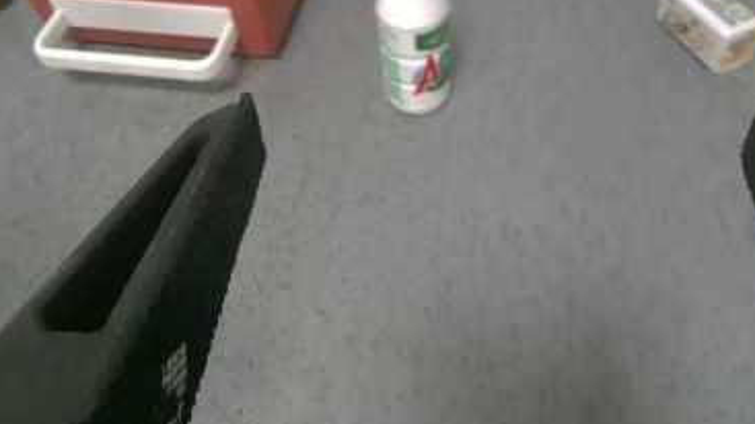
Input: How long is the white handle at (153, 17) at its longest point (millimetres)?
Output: about 156 mm
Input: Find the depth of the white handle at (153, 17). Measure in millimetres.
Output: about 524 mm
